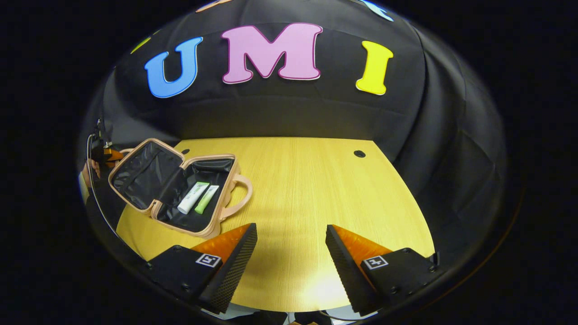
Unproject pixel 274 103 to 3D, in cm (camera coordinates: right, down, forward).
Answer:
(-6.0, -29.0, 53.1)

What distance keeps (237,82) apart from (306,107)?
30.3cm

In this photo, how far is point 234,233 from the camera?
0.394 ft

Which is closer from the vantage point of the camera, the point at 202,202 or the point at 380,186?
the point at 202,202

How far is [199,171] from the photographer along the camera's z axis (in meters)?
0.490

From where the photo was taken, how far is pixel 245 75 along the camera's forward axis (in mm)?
416

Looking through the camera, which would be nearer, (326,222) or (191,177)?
(326,222)

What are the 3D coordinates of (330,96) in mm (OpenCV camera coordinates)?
(166, -324, 506)

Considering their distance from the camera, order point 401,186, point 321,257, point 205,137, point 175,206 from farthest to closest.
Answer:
1. point 205,137
2. point 401,186
3. point 175,206
4. point 321,257

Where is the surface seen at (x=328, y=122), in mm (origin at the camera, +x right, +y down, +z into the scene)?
(176, -229, 613)

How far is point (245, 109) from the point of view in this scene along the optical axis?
1.795 feet

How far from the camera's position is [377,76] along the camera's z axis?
40.5 cm

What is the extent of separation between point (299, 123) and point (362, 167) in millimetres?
346

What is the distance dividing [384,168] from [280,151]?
45.9 cm

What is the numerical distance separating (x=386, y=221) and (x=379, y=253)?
14.04 inches

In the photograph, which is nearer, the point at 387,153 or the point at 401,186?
the point at 401,186

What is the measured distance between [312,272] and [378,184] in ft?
1.305

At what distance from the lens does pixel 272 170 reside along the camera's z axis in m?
0.522

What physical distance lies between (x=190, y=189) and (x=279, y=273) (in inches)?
16.41

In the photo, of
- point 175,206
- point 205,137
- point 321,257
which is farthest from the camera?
point 205,137

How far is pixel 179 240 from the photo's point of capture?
0.268 m

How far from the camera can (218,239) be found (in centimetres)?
10.2

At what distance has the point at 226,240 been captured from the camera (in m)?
0.105
